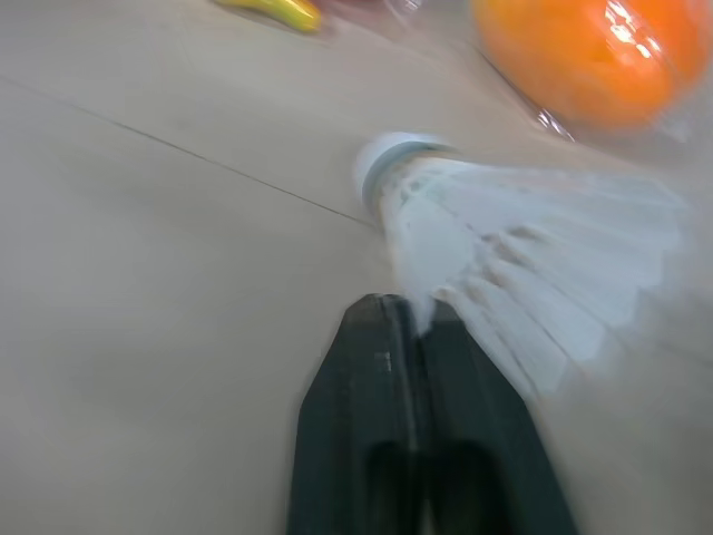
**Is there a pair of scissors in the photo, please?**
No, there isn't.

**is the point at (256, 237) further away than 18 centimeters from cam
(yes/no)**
No.

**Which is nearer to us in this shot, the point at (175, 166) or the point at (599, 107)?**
The point at (175, 166).

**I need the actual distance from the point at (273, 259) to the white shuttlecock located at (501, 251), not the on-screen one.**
About 5.7 centimeters.

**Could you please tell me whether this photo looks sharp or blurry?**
The photo looks blurry overall, with soft edges on most of the things in view.

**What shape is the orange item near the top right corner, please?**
Rounded, roughly like a ball

